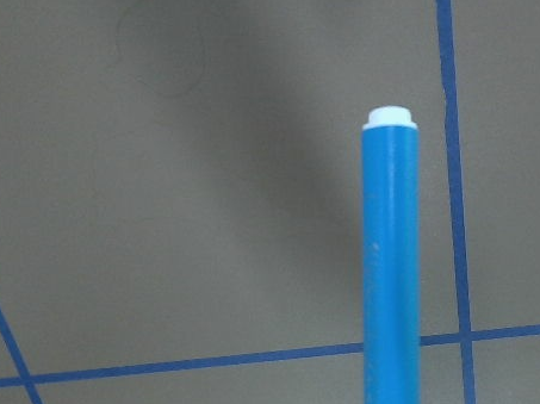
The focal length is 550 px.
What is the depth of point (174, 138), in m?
0.416
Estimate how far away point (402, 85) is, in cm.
39.2
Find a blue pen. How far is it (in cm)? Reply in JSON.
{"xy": [390, 132], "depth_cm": 13.1}
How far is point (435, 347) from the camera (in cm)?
47.8
